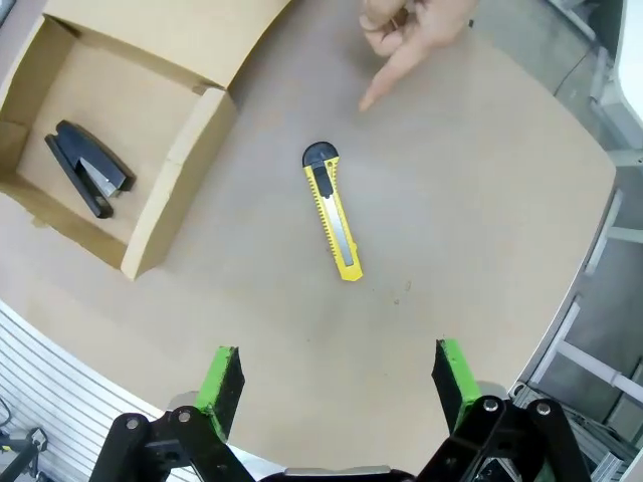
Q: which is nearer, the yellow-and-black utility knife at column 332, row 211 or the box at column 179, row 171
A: Of the yellow-and-black utility knife at column 332, row 211 and the box at column 179, row 171, the one in front from the camera's view is the box.
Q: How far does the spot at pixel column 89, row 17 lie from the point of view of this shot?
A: The depth of the spot at pixel column 89, row 17 is 242 mm.
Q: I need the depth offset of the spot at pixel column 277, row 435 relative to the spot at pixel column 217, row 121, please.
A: The camera's distance to the spot at pixel column 277, row 435 is greater than its distance to the spot at pixel column 217, row 121 by 113 mm.
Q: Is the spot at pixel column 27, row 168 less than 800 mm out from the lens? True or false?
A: true
